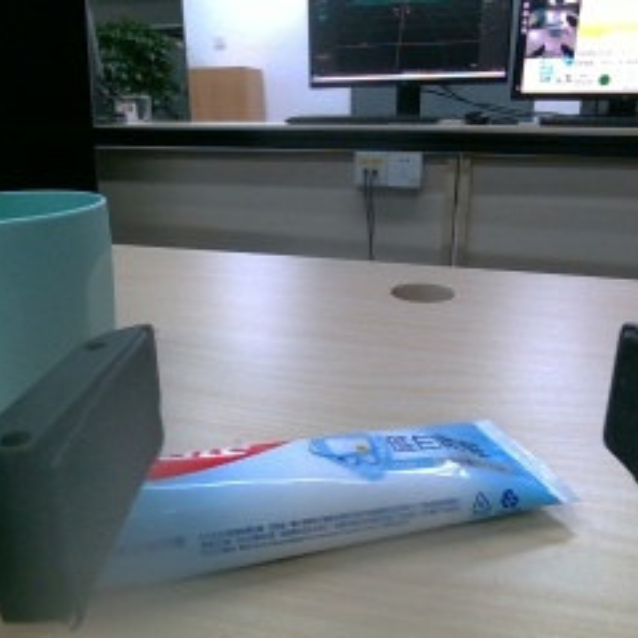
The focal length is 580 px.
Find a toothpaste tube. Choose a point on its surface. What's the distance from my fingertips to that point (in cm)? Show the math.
Where the fingertips would meet: pixel (379, 351), depth ≈ 11.2 cm
Toothpaste tube: pixel (267, 501), depth ≈ 17.6 cm
Ahead = object depth - fingertip depth = 17.6 - 11.2 = 6.4 cm
Right of the fingertips ≈ -2.9 cm
Down from the fingertips ≈ 4.9 cm
Total distance = sqrt(ahead^2 + right^2 + down^2) = sqrt(6.4^2 + (-2.9)^2 + 4.9^2) = 8.6 cm
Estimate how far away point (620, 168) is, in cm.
130.2
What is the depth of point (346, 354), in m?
0.339
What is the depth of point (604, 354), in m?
0.337
